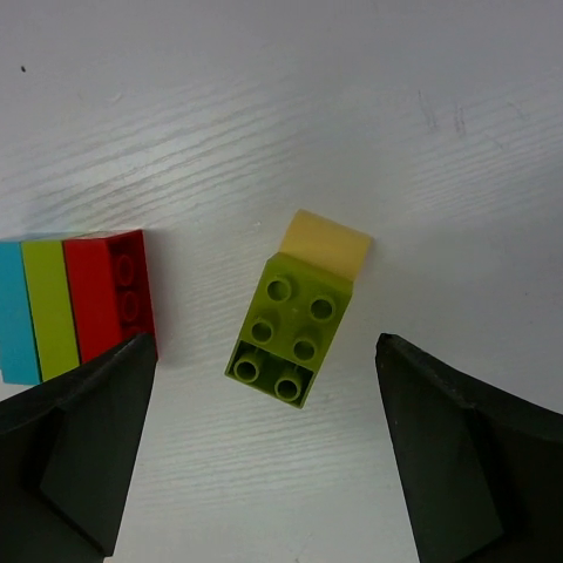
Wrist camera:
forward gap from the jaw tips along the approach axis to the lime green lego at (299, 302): 0.016 meters
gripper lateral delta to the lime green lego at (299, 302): 0.012 meters to the right
